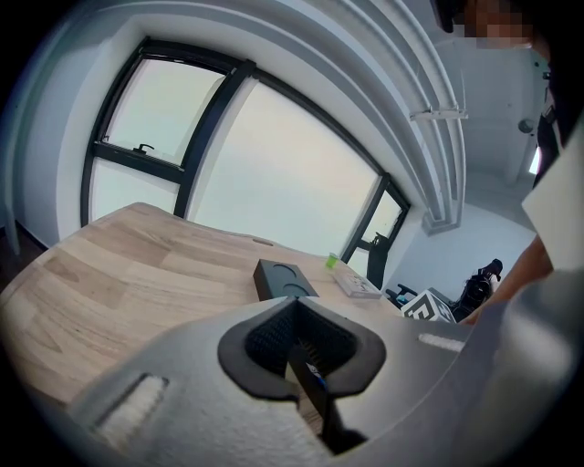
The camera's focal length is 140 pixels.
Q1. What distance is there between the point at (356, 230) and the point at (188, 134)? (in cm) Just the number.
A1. 180

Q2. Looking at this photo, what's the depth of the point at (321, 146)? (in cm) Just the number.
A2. 105

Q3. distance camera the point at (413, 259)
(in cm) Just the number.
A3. 175

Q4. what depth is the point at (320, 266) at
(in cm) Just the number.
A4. 80

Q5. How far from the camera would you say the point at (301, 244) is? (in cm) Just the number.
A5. 135

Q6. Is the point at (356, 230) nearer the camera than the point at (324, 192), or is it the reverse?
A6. point at (324, 192)

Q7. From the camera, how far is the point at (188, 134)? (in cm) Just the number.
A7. 66

